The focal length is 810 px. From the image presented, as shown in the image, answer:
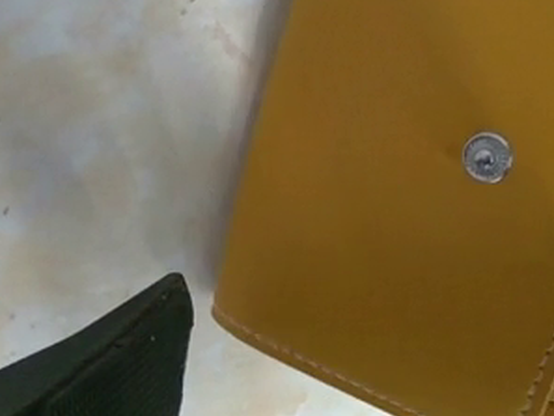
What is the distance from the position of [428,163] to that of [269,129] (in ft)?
0.109

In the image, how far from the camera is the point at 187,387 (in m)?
0.187

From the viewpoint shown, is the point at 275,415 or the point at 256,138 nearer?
the point at 256,138

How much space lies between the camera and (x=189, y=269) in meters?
0.178

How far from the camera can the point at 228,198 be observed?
0.576 ft

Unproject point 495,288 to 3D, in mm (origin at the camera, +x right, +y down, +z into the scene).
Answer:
(40, 15, 144)

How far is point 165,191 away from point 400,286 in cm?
5.3

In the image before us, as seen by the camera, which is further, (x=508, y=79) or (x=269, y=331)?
(x=269, y=331)

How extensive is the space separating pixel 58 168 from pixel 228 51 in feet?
0.131

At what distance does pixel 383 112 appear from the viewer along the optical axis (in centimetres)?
14.9

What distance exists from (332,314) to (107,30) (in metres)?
0.069

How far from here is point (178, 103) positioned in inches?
6.49

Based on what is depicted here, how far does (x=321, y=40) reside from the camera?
15.4 cm

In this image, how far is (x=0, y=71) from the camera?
0.498 ft

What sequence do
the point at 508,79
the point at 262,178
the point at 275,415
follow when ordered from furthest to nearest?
1. the point at 275,415
2. the point at 262,178
3. the point at 508,79

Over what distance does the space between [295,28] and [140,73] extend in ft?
0.102

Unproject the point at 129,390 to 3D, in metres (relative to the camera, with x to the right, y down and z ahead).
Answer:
(-0.020, 0.025, 0.117)

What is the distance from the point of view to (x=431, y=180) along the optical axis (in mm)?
147

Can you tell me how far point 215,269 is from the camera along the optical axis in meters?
0.180

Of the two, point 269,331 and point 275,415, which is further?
point 275,415

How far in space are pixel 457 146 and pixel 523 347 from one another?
0.128ft

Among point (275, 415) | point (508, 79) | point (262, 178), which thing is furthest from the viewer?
point (275, 415)

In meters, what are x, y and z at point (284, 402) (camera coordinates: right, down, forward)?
(0.002, 0.047, 0.198)
